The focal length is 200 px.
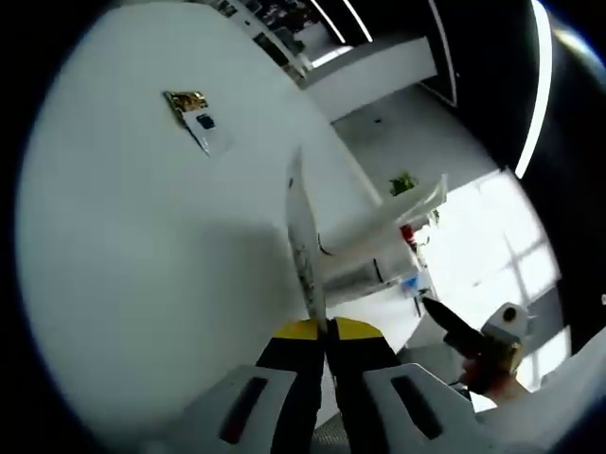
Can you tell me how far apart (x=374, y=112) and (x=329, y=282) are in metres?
3.517

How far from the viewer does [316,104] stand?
2.341 meters

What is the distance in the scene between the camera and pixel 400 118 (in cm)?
266.6

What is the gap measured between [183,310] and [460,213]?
2637 mm

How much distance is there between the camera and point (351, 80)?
6.688 ft

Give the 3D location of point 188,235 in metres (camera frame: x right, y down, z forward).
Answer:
(-0.097, 0.002, 0.123)

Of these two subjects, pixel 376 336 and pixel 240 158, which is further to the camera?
pixel 240 158

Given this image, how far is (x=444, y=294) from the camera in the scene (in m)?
1.898

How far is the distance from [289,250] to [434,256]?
90.96 inches

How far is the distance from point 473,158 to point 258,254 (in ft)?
9.884

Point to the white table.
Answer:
(142, 246)

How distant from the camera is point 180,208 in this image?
12.2 cm

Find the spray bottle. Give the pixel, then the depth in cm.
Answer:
(408, 233), 23.1 cm

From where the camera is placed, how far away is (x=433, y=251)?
2.103 metres

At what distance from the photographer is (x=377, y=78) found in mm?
2016

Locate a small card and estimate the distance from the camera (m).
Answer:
(197, 112), 0.166 m

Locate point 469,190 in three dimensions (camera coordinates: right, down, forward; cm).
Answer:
(187.2, -53.7, 200.8)

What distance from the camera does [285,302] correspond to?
0.603ft

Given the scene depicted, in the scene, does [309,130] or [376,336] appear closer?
[376,336]

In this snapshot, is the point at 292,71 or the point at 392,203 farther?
the point at 292,71
